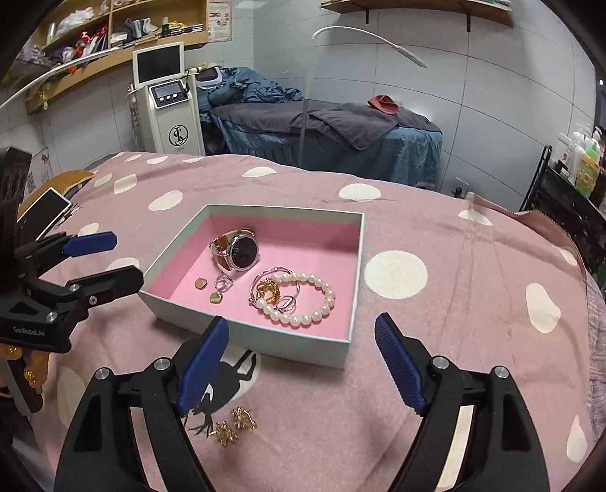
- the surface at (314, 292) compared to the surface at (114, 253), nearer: the surface at (314, 292)
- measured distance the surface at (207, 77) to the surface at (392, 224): 90 inches
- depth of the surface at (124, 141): 49 inches
